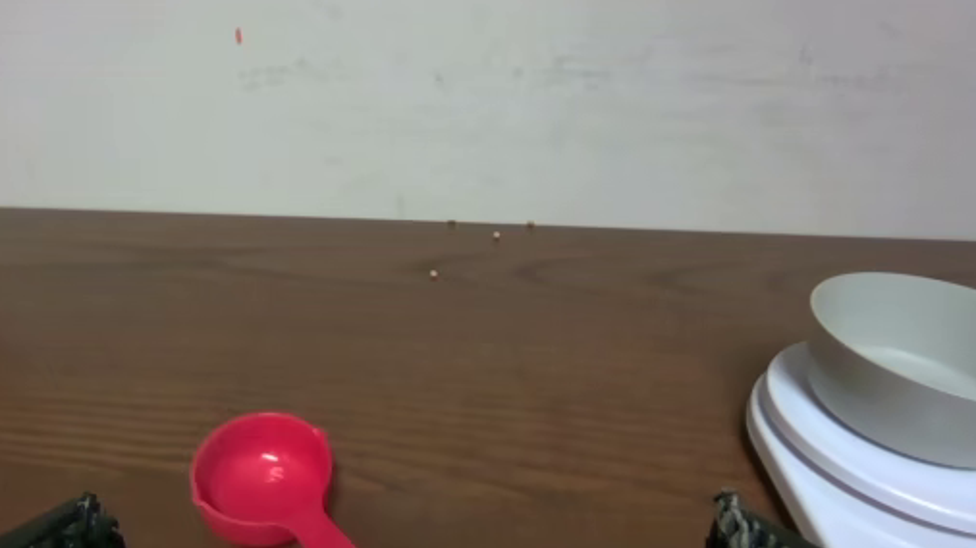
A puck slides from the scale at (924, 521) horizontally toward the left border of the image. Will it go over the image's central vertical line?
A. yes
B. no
A
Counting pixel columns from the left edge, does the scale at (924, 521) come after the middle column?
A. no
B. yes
B
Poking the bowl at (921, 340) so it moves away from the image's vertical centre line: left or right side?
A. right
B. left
B
